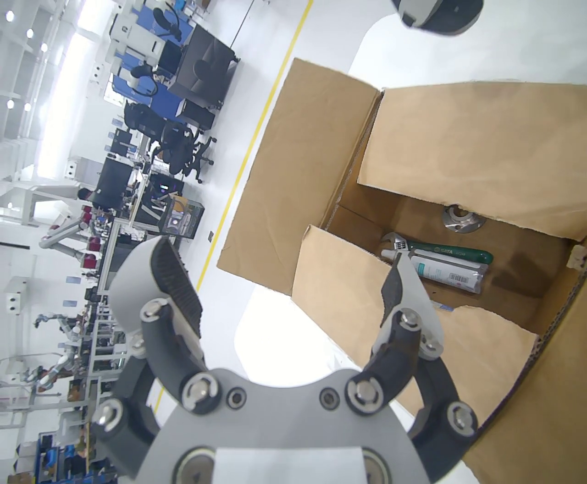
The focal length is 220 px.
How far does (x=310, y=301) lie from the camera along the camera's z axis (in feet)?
0.959

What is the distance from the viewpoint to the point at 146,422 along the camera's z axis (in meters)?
0.064

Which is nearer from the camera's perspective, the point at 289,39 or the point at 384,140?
the point at 384,140

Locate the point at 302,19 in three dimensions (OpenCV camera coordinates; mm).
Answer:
(184, -2316, 2109)

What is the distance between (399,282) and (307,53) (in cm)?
255.2

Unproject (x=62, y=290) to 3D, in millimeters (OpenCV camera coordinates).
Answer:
(-5157, 1061, 4739)

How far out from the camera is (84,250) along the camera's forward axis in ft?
10.654

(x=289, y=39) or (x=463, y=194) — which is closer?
(x=463, y=194)

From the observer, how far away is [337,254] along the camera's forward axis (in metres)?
0.259

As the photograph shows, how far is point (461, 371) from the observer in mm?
164

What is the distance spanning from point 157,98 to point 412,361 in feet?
14.822

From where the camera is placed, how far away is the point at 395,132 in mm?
255

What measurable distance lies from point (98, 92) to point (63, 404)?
663.7 centimetres

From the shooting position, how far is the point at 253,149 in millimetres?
2312

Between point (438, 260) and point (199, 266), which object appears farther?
point (199, 266)

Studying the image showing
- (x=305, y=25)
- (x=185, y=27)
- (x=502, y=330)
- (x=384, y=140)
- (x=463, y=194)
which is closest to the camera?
(x=502, y=330)

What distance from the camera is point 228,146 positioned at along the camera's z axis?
2.823 meters

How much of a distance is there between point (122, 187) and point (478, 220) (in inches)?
146.96

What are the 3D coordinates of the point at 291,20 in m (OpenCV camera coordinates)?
(0.071, -2.483, 2.274)

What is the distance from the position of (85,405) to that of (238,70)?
20.985 feet

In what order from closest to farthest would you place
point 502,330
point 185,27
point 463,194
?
point 502,330 → point 463,194 → point 185,27

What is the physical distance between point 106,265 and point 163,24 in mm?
3154

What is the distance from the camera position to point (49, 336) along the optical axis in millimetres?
4153
